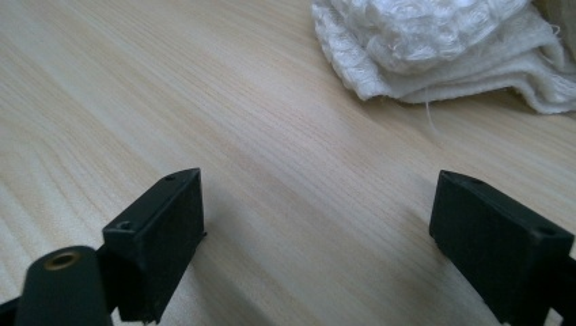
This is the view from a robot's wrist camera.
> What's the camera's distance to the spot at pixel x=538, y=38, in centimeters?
10.4 centimeters
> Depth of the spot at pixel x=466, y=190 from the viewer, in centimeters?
7.2 centimeters
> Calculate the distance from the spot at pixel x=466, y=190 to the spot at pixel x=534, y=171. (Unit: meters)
0.066 meters
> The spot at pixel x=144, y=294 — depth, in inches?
2.2 inches
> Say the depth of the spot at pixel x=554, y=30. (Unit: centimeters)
11.0 centimeters
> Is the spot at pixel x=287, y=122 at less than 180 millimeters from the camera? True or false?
true
